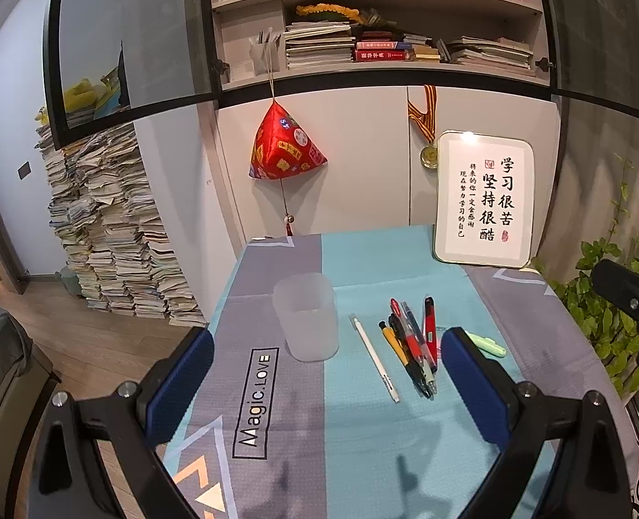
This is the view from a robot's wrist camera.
Need depth of the spot at pixel (x=115, y=169) from the camera. I need it in inches. Return JSON.
=> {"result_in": 31.4}
Distance of the spot at pixel (x=320, y=382) from the lens, in inches? Return JSON.
=> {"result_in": 12.6}
Give me the depth of the spot at pixel (x=108, y=242). I need it in inches. Return JSON.
=> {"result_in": 39.6}
Judging by depth only, is the spot at pixel (x=434, y=173) nearer to the viewer than the spot at pixel (x=325, y=86)? Return JSON.
=> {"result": false}
Depth estimate for the spot at pixel (x=296, y=153), please. I need it in inches. Return JSON.
=> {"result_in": 24.4}
Estimate the distance from the camera to the spot at pixel (x=480, y=118). I need it in inches. Return JSON.
=> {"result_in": 24.3}
